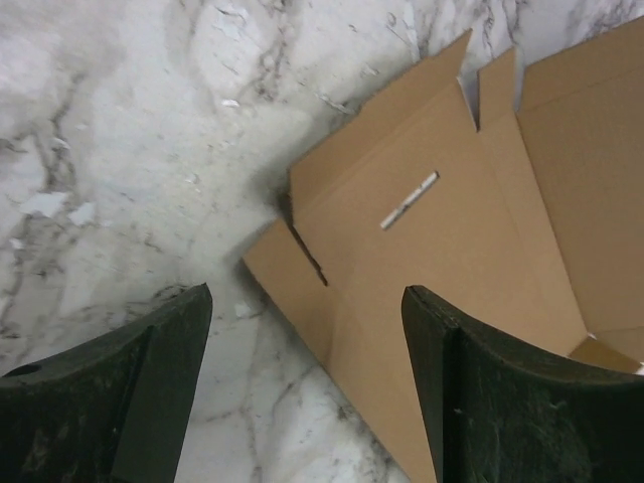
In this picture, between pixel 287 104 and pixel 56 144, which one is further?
pixel 287 104

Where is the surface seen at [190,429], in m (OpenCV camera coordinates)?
(-0.053, 0.074, 0.156)

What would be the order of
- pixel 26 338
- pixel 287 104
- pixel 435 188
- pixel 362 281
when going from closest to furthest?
pixel 26 338, pixel 287 104, pixel 362 281, pixel 435 188

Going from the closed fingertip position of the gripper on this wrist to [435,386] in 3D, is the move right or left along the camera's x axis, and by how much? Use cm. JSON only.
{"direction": "right", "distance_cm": 3.7}

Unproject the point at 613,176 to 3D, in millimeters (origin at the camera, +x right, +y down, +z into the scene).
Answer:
(172, -40, 233)

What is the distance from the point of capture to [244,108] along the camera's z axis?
0.519 ft

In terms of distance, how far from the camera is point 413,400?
0.22 metres

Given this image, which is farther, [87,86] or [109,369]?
[87,86]

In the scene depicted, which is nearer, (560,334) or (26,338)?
(26,338)

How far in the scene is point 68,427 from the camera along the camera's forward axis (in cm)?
6.4

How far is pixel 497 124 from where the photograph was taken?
242 mm

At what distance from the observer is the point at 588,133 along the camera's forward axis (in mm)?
228

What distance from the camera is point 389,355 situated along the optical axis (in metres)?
0.21

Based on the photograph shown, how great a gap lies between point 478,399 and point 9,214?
14.1 cm

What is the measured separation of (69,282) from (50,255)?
11mm

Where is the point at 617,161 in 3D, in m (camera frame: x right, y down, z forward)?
(0.170, -0.048, 0.227)

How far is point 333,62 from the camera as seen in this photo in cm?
17.9

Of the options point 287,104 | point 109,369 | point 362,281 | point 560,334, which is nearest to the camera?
point 109,369

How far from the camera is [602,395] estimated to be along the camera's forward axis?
0.04 metres

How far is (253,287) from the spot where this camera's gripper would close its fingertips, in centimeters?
2.8

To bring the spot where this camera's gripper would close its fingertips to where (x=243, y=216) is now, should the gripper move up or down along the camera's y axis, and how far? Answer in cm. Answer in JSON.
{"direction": "up", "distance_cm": 2.9}

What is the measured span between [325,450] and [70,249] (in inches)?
5.66

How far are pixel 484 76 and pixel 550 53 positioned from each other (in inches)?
3.78

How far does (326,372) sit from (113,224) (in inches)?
4.27

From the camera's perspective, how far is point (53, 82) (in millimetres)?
125

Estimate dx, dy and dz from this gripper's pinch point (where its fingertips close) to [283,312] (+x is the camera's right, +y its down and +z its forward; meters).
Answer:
(-0.010, 0.011, 0.017)

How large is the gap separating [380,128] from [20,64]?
13.5cm
